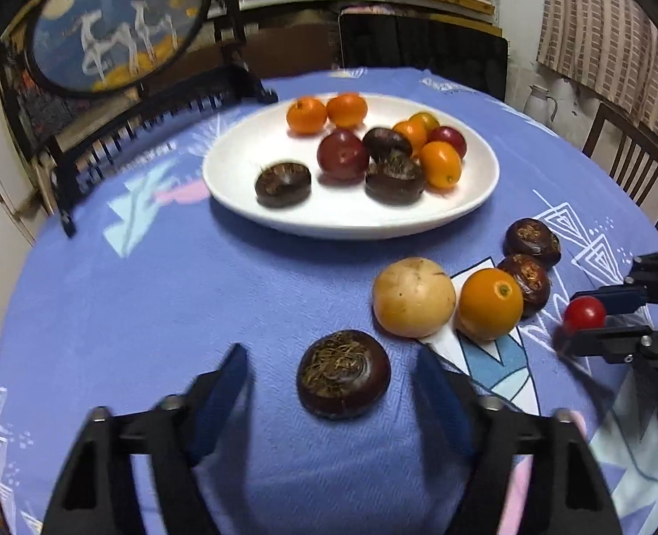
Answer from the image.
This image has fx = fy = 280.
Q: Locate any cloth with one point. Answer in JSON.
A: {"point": [134, 319]}
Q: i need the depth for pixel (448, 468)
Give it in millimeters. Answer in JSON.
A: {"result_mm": 89}
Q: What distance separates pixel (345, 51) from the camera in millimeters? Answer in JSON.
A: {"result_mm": 874}
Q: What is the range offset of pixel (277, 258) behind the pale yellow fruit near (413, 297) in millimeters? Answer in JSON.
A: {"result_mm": 54}
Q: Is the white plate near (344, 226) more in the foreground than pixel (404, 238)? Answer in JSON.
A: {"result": true}
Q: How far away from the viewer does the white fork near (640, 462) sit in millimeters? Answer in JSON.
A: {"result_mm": null}
